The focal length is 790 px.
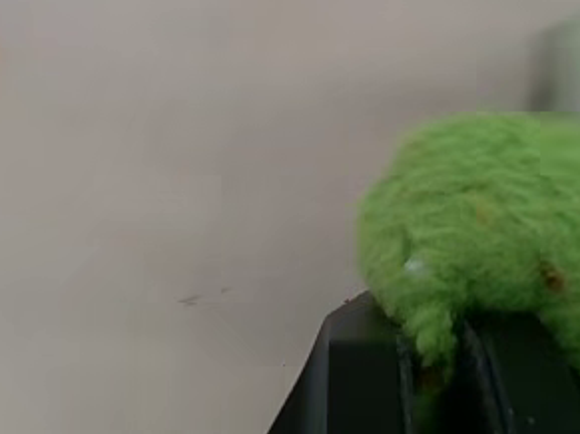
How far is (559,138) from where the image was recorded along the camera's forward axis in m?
0.090

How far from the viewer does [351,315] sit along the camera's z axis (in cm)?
8.1

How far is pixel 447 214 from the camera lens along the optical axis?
81 mm

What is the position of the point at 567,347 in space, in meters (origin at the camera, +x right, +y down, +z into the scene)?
(0.028, 0.013, 0.077)

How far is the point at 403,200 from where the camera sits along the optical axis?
0.280 feet

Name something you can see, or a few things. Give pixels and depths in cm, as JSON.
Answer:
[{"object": "fuzzy keychain", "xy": [569, 261], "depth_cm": 7.8}]

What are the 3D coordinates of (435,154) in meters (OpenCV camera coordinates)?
(0.016, -0.007, 0.086)

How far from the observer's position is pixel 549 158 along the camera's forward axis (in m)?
0.086

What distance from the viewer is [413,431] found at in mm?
65

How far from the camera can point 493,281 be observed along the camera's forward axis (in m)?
0.078

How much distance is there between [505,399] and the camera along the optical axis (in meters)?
0.066
